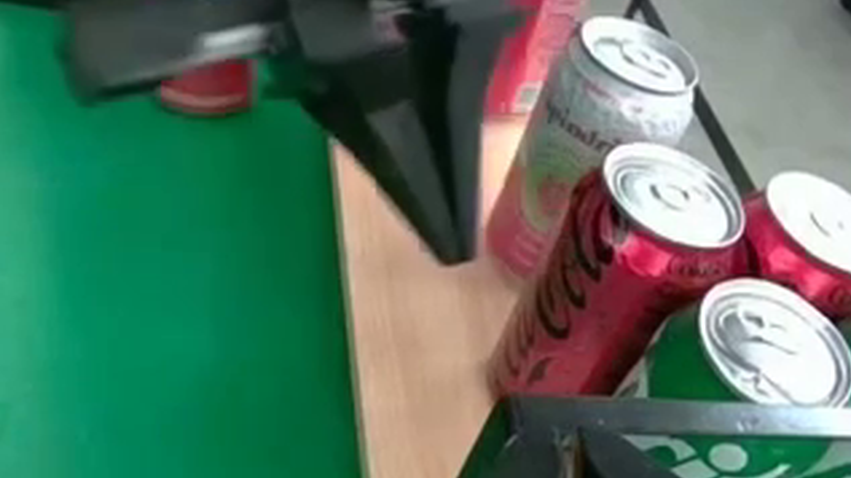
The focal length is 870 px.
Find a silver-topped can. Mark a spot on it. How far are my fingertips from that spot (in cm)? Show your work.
Where the fingertips would meet: pixel (581, 467), depth ~ 10.9 cm
Silver-topped can: pixel (621, 84), depth ~ 35.6 cm
Forward = object depth - fingertip depth = 35.6 - 10.9 = 24.7 cm
Right of the fingertips ~ 4.0 cm
Down from the fingertips ~ -11.4 cm
Distance = sqrt(forward**2 + right**2 + down**2) = sqrt(24.7**2 + 4.0**2 + (-11.4)**2) = 27.5 cm
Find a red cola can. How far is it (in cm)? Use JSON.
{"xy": [645, 248], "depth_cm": 29.0}
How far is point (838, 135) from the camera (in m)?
2.645
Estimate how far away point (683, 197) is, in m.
0.307
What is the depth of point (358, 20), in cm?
23.9
